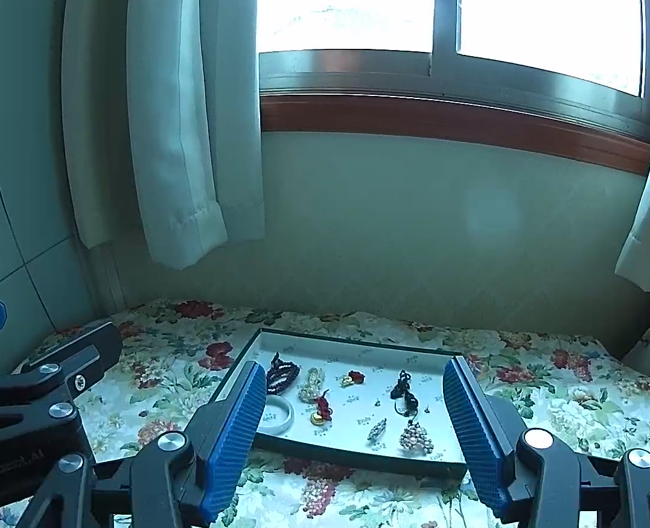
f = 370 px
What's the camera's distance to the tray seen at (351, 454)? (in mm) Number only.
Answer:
374
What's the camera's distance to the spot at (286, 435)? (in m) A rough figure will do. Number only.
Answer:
0.43
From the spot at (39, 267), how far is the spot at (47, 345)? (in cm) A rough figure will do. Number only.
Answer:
19
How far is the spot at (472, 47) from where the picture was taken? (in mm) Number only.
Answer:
638
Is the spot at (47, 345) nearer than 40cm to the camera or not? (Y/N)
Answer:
N
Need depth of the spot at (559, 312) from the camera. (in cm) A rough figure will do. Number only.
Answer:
70
